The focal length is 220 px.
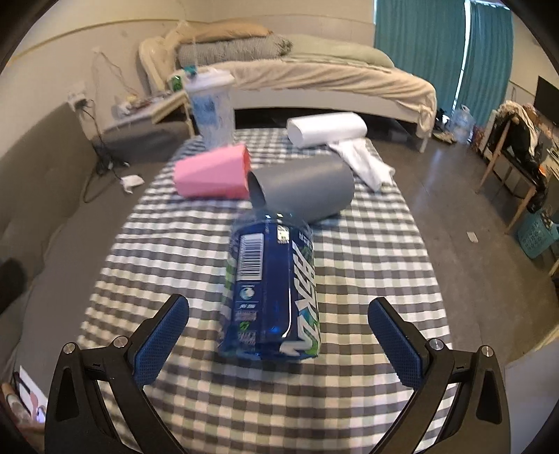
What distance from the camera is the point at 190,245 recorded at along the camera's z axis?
8.82 inches

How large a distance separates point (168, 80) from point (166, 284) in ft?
5.417

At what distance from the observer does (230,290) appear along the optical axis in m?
0.133

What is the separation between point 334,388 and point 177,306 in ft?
0.428

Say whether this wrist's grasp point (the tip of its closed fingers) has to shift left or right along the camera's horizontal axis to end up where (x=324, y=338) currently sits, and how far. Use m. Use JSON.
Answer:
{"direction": "right", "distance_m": 0.036}

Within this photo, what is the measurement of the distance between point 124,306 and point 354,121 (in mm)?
448

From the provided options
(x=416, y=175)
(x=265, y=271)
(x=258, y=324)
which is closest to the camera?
(x=258, y=324)

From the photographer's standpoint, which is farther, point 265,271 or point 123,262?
point 123,262

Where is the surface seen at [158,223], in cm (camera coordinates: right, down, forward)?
(-15.6, -1.5, 24.8)

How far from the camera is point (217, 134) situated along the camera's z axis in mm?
340

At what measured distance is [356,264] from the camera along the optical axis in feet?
0.673

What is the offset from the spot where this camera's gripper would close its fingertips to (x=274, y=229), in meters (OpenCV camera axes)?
(-0.005, -0.040, 0.021)

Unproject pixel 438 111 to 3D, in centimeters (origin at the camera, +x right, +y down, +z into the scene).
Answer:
(236.9, -183.3, 215.6)

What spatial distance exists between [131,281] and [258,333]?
17.4 cm

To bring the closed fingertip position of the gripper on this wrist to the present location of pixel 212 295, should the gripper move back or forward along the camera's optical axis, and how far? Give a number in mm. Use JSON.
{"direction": "forward", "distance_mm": 58}

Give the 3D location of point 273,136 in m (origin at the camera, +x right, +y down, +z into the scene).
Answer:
(-0.011, -0.193, 0.393)

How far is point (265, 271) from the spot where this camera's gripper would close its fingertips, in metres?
0.017

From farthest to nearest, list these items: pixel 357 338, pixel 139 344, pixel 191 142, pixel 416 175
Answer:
pixel 416 175, pixel 191 142, pixel 357 338, pixel 139 344

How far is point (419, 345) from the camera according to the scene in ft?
0.208

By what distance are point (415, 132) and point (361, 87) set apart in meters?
0.649

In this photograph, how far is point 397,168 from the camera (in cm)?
121.9

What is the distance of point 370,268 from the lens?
0.202 m

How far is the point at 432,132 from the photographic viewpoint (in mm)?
1675

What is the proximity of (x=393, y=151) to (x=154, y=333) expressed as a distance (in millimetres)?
1732

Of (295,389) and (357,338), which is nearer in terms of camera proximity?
(295,389)

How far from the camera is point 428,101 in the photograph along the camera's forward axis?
1.053 m

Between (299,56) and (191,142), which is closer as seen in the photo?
(191,142)
